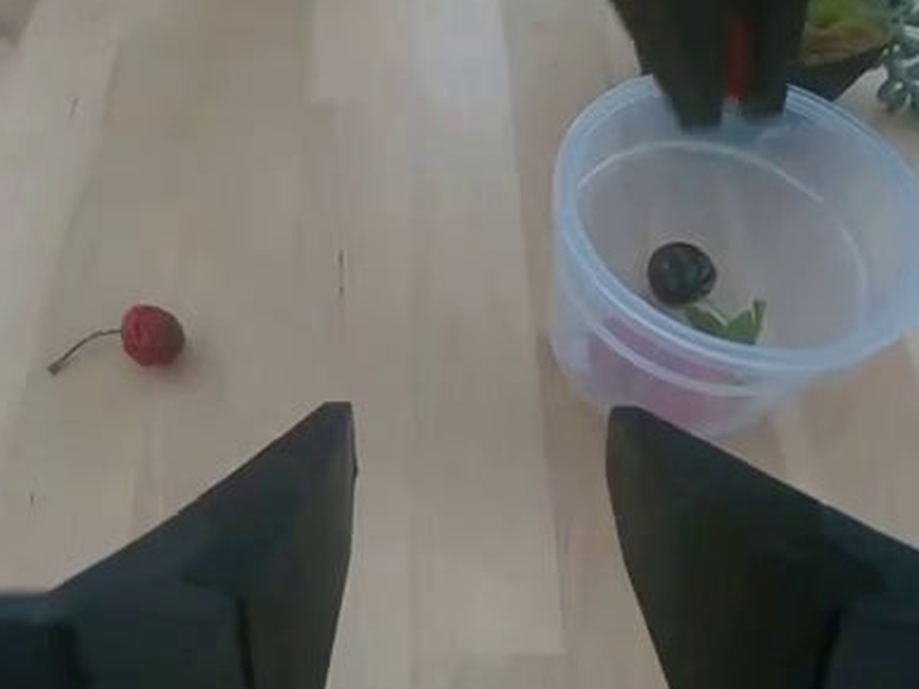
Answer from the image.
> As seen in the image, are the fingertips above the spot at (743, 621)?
yes
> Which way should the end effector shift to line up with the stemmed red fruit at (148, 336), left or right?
left
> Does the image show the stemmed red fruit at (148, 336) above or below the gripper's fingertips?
above
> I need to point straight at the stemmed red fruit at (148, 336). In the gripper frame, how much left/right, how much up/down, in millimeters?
left 100 mm and down 40 mm
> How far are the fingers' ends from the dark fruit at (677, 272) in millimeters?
180 mm
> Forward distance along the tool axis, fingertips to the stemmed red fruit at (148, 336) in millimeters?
160 mm
